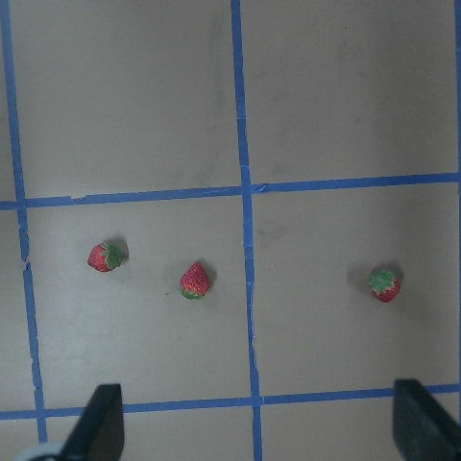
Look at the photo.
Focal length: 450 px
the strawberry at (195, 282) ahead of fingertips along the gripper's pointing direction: 0.305 m
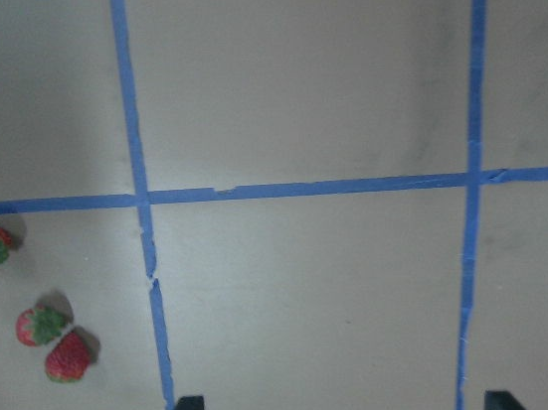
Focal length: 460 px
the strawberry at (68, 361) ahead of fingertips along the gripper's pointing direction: 0.189 m
